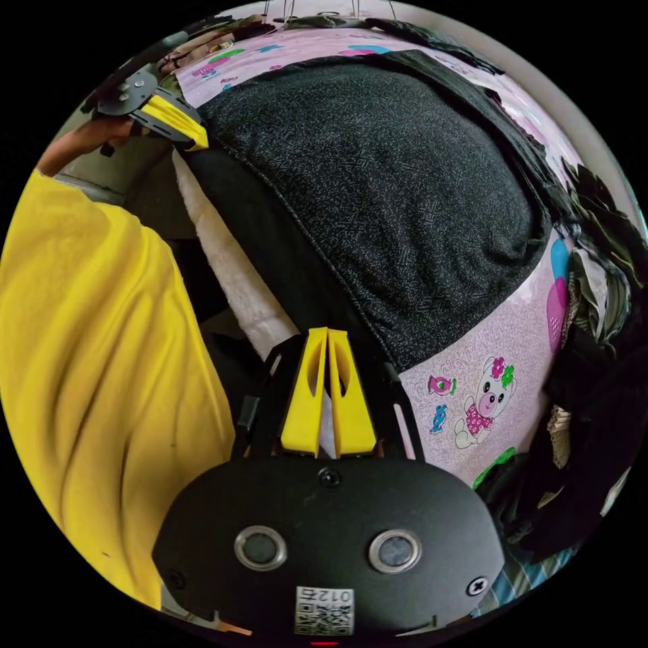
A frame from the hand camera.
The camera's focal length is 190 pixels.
**camera to point (448,197) distance pls
Give it in cm. Format: JSON**
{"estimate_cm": 14.7}

**depth from camera for point (314,232)
Give it in cm. Format: JSON**
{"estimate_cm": 15.4}

**What's the depth to point (472,239) (cm)? Format: JSON**
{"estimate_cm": 15.5}

**How far is point (395,198) from where the picture was taken (cm)? Format: JSON**
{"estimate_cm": 14.8}

**How far from point (363,410) is point (395,198) (cm)? Format: JSON**
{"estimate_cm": 18.5}

